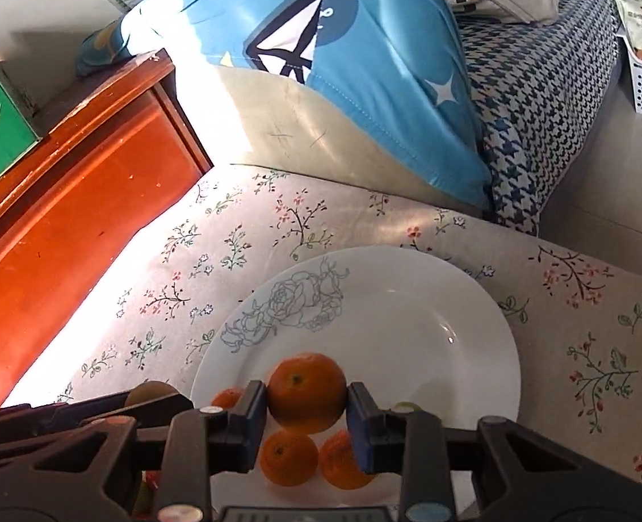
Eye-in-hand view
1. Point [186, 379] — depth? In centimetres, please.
The depth is 29.0cm.
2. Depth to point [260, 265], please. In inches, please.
13.5in, roughly.
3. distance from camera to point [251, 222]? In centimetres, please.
38.6cm, roughly.
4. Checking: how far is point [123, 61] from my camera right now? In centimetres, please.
I'd estimate 45.5cm.
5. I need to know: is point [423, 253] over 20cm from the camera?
yes
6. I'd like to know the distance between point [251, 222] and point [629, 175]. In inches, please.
I get 32.3in.
